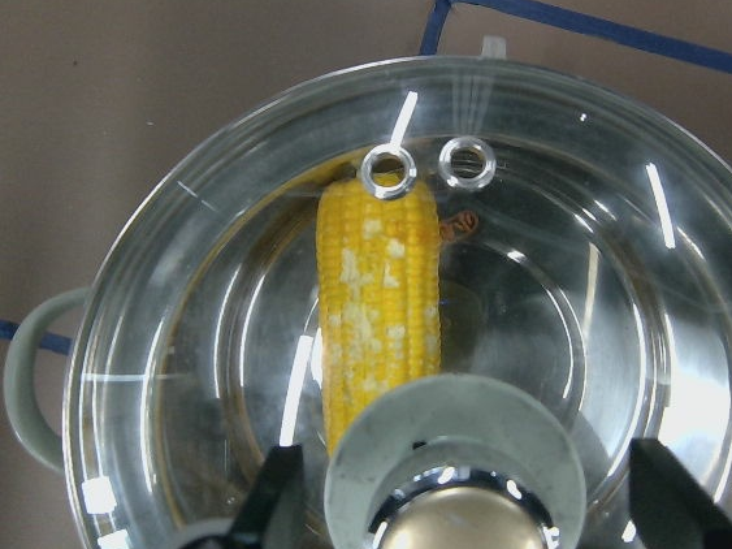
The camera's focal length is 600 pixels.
What move in the gripper's own frame would carry the fingertips to the corn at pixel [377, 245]? Round it. Reply in plain English.
Answer: In gripper coordinates, the offset from the fingertips to the corn is 3 cm left, 5 cm up and 8 cm forward.
What move in the gripper's own frame would carry the fingertips to the lid? Round it. Reply in plain English.
Answer: In gripper coordinates, the offset from the fingertips to the lid is 7 cm right, 3 cm up and 10 cm forward.
